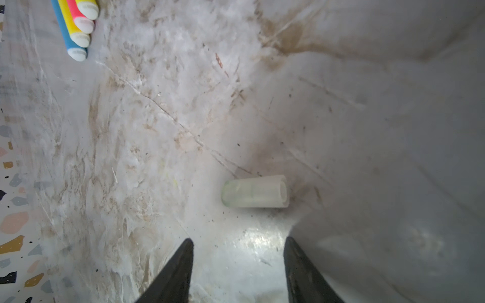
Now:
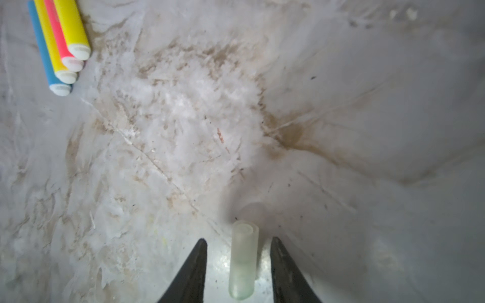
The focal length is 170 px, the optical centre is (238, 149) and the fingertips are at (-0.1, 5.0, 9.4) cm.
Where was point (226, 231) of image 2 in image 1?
[230, 160]
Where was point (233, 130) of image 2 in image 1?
[231, 50]
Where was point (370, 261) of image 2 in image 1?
[380, 161]
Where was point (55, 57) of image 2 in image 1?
[69, 19]
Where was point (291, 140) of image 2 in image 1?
[291, 44]
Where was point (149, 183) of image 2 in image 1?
[158, 129]
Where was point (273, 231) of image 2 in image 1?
[275, 150]
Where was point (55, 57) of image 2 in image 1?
[69, 18]
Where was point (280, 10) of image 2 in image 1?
out of view
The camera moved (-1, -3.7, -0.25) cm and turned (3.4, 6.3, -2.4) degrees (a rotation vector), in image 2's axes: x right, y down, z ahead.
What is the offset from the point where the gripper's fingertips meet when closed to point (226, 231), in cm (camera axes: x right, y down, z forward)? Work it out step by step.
Match in image 1: (230, 160)
Lens distortion: small
With the camera's turn undone = (230, 160) rotated by (-3.4, -6.3, 2.4) degrees = (210, 170)
Disparity in y = 170 − 231 = -61 px
Pixels from centre = 170 − 149 = 21 px
Depth = (focal length × move down − pixels from centre × move ahead) ÷ disparity = (170 × (-3.7) − 21 × (-0.25)) ÷ (-61) = (-629 − (-5.25)) ÷ (-61) = -623.75 ÷ (-61) = 10.2 cm
Right of the camera ≈ -0.7 cm
Down from the camera ≈ 4.6 cm
From the fingertips = (right, down, depth) − fingertips = (-0.7, 4.6, 10.2) − (-0.1, 5.0, 9.4) = (-0.6, -0.4, 0.8) cm
Is that point where the fingertips would close? maybe
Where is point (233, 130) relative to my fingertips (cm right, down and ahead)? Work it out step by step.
Match in image 1: (231, 50)
Lens distortion: small
With the camera's turn undone = (231, 50) rotated by (-3.4, -6.3, 2.4) degrees = (217, 62)
Disparity in y = 62 − 130 = -68 px
Pixels from centre = 62 − 149 = -87 px
Depth = (focal length × move down − pixels from centre × move ahead) ÷ disparity = (170 × (-3.7) − (-87) × (-0.25)) ÷ (-68) = (-629 − 21.75) ÷ (-68) = -650.75 ÷ (-68) = 9.6 cm
Right of the camera = (x − centre x) × depth ÷ focal length = (233 − 238) × 9.6 ÷ 170 = -0.3 cm
Down from the camera = (y − centre y) × depth ÷ focal length = (130 − 149) × 9.6 ÷ 170 = -1.1 cm
From the fingertips = (right, down, depth) − fingertips = (-0.3, -1.1, 9.6) − (-0.1, 5.0, 9.4) = (-0.2, -6.1, 0.2) cm
Is that point where the fingertips would close? no
